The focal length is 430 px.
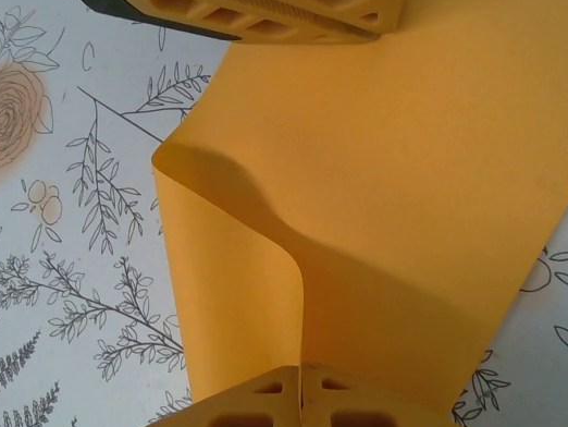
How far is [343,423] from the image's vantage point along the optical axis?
0.071 m

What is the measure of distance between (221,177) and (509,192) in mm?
69

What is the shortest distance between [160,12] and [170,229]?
0.051 meters

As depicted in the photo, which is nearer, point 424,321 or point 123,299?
point 424,321

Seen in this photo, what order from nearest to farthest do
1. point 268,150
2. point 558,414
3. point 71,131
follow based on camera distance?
point 558,414 → point 268,150 → point 71,131

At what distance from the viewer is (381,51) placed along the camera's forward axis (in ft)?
0.338

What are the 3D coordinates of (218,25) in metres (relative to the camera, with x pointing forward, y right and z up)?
(0.101, -0.015, 0.043)

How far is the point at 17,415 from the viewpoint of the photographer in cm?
13.4

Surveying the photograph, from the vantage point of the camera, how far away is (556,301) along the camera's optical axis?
0.086 m

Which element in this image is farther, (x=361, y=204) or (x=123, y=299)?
(x=123, y=299)

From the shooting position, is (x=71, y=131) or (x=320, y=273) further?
(x=71, y=131)

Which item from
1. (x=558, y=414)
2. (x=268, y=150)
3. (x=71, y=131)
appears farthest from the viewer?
(x=71, y=131)

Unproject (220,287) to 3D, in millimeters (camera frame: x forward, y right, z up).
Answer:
(104, -15, -18)

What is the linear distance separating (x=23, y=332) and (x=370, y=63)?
0.134 meters

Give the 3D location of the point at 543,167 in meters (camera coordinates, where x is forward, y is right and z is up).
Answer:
(0.087, 0.054, 0.010)

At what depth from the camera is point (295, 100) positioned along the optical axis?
0.109 m

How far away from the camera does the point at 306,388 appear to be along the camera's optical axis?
78 mm

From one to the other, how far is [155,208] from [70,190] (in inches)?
1.41

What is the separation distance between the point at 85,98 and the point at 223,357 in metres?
0.102

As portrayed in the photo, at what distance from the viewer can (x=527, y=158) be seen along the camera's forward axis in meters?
0.088

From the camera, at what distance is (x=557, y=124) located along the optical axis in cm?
8.8

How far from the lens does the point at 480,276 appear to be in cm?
8.7

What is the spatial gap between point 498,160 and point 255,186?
0.057 meters
